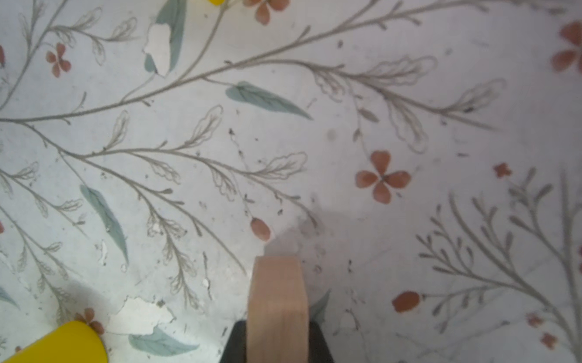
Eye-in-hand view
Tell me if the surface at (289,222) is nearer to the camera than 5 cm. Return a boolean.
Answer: false
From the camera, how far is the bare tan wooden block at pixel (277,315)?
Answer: 7.5 cm
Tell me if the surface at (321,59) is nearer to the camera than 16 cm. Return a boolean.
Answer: true
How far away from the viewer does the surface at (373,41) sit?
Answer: 8.4 cm
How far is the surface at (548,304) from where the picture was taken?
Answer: 8.2 cm
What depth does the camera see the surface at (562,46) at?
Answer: 7.4 cm
